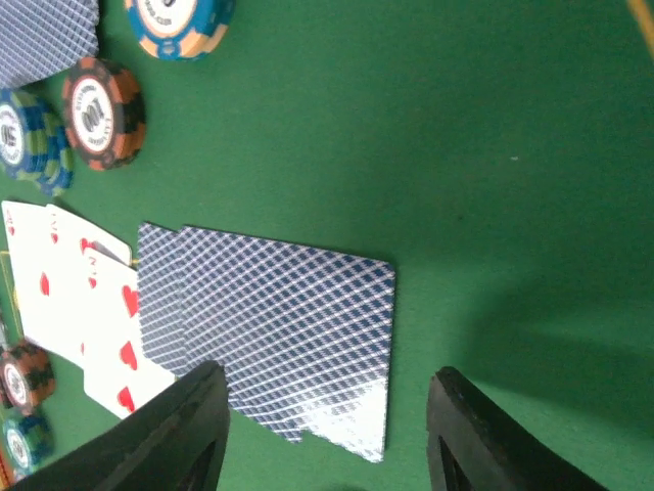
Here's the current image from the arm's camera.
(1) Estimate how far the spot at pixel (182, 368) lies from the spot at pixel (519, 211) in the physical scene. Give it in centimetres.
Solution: about 14.1 centimetres
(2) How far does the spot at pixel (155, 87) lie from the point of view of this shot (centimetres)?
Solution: about 14.0 centimetres
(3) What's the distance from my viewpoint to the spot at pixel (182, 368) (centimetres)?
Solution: about 16.5 centimetres
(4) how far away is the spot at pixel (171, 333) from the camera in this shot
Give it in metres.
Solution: about 0.162 metres
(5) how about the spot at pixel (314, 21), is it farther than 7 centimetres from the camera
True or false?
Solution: true
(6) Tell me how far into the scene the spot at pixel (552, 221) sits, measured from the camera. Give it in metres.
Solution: about 0.084 metres
